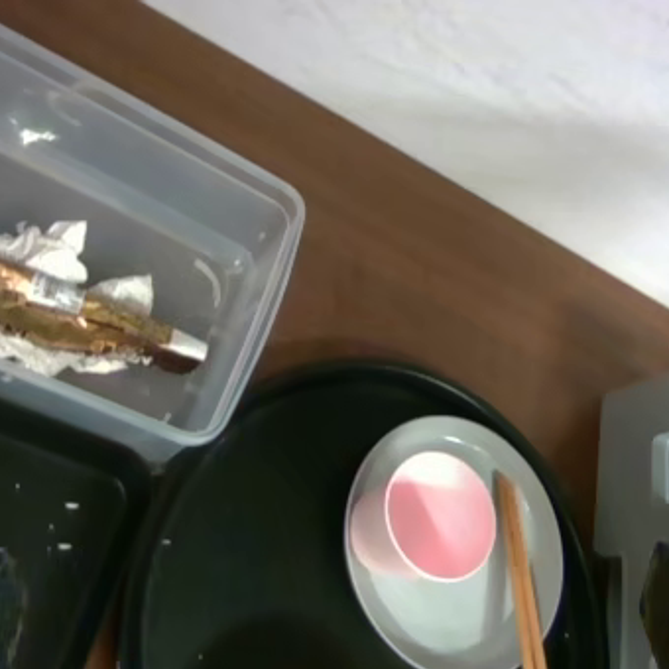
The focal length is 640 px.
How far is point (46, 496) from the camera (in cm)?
37.9
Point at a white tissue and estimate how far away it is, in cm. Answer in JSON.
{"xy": [48, 252], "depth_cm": 38.1}
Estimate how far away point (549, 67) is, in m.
0.52
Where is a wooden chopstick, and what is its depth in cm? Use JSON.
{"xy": [510, 518], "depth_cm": 50.2}
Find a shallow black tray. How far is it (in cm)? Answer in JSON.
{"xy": [248, 632], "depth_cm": 40.6}
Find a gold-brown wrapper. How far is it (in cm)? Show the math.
Pixel: (8, 296)
Opposite edges: (40, 345), (64, 283)
Span in pixels = √((64 − 40)² + (345 − 283)²) = 66 px
Physical span ≈ 4.0 cm
Distance from the camera = focal length × physical span ÷ span in pixels = 640 × 4.0 ÷ 66 = 38.8 cm
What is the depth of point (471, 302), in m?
0.59
